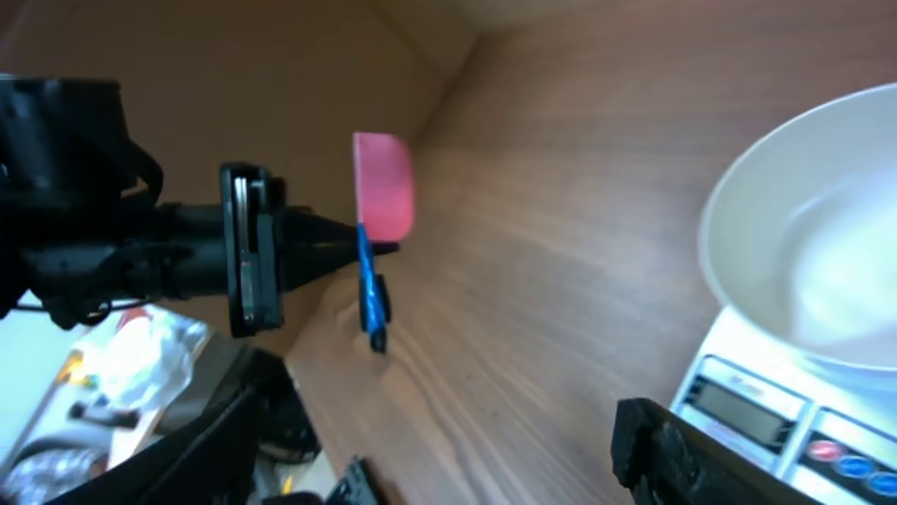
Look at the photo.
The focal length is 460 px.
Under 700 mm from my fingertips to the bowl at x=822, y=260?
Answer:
yes
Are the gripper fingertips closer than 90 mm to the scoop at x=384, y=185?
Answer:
no
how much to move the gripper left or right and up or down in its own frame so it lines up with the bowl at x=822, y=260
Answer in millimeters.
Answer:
Shift 248 mm to the right and 57 mm down.
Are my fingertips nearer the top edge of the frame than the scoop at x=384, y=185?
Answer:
No.
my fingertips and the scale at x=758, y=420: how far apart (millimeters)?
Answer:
Around 302 mm to the scale at x=758, y=420.
